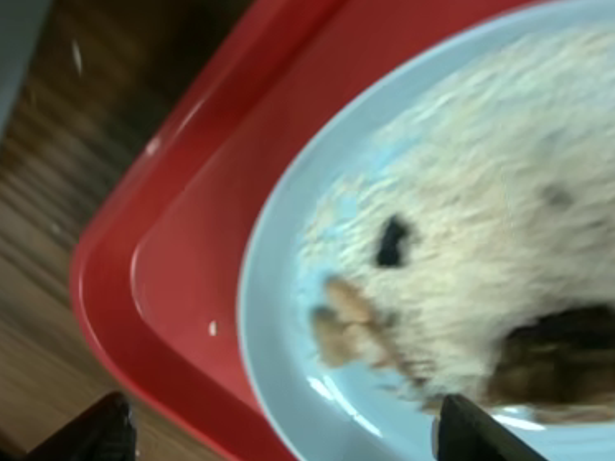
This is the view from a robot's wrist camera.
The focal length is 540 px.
What distance is the surface at 198,382 from the camera at, in inches?
7.9 in
What distance is the surface at 76,38 from the camera at, in inches?
5.7 in
What distance is the surface at 370,53 from the camera at, in inches?
5.4 in
What distance is the surface at 310,433 from the camera at, in inches?
7.5 in
